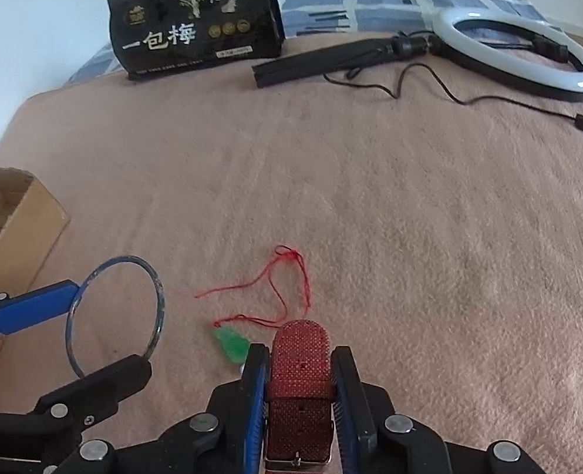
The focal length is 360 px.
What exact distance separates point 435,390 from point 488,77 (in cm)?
35.2

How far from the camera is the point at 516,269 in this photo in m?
0.213

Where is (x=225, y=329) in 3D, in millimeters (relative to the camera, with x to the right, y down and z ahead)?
(-43, 59, 224)

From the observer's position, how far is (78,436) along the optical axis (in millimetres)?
105

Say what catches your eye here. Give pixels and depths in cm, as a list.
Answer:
- pendant (232,342): 21.8 cm
- red watch (299,351): 11.3 cm

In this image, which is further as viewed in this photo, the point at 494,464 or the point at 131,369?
the point at 131,369

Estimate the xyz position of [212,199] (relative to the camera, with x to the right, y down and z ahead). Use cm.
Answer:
(-6.7, -3.2, 29.9)

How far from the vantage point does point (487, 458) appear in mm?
62

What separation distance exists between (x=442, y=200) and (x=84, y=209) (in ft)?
1.101

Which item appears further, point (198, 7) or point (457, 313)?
point (198, 7)

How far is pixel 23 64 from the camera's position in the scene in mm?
525

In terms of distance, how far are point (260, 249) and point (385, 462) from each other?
0.201 meters

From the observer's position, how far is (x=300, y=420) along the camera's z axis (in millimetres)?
97

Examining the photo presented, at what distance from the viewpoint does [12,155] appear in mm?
454

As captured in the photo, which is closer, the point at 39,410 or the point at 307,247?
the point at 39,410

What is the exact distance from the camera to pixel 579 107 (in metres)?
0.301

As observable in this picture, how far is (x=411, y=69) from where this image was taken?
37.1cm

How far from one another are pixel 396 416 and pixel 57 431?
0.369ft
